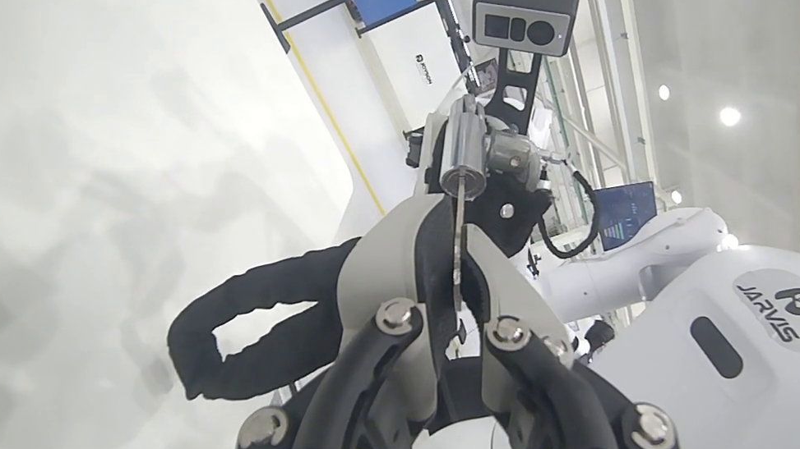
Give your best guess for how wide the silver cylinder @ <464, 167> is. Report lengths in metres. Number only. 0.018
